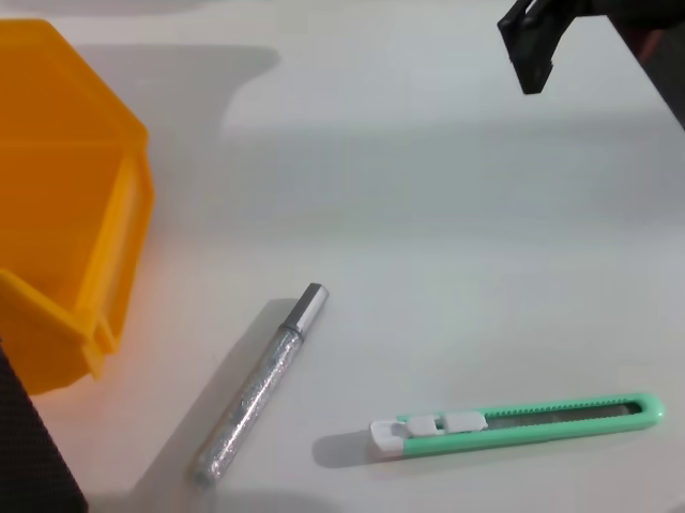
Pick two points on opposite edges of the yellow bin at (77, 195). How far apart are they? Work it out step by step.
Real span ≈ 15.3 cm
Edge pixels: (76, 52), (76, 379)
Span in pixels = 379 - 52 = 327 px
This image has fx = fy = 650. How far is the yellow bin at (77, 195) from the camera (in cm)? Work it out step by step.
Distance = focal length × real span / span in pixels = 650 × 15.3 / 327 = 30.4 cm
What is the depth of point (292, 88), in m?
0.479
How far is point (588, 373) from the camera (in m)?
0.303
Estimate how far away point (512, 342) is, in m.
0.315
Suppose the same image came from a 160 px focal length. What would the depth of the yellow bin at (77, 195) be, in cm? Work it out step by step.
Distance = focal length × real span / span in pixels = 160 × 15.3 / 327 = 7.5 cm
